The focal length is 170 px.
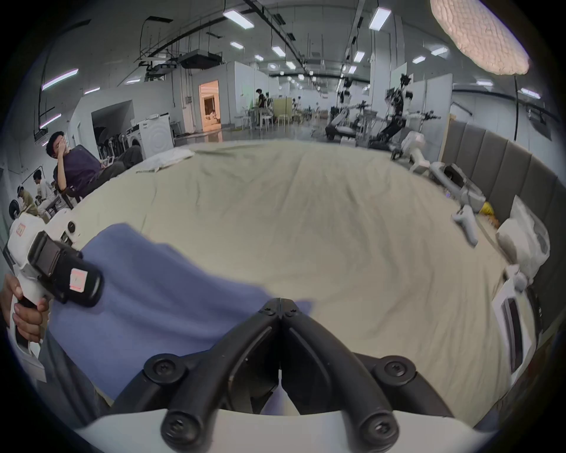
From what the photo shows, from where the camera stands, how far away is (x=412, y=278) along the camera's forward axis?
7.30 inches

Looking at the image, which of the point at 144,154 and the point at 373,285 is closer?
the point at 373,285

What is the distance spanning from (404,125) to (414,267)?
2.679 meters

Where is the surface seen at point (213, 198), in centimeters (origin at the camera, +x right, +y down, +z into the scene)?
(-14.9, -6.0, 33.6)

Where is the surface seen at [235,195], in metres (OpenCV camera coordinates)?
(-0.101, -0.065, 0.344)

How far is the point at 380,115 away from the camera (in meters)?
2.838

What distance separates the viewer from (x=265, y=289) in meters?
0.183

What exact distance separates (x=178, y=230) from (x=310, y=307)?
0.244m

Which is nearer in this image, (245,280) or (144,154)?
(245,280)

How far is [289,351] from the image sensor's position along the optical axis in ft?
0.233

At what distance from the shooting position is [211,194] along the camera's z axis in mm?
352

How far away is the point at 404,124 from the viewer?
1.709m

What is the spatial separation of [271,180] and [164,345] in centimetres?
38.2

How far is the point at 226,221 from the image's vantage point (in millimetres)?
278

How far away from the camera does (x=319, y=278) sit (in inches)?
7.68

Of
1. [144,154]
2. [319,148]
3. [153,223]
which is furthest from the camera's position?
[144,154]

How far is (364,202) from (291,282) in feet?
0.808

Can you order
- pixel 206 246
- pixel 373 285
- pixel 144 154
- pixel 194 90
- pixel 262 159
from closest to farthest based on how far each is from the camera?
pixel 373 285 → pixel 206 246 → pixel 262 159 → pixel 144 154 → pixel 194 90

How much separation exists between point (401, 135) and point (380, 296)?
433.7cm

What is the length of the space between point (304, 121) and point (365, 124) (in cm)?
320.3

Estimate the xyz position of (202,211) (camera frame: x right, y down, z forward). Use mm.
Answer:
(-156, -29, 300)

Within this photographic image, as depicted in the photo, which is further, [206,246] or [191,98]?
[191,98]

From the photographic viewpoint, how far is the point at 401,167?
0.598 metres
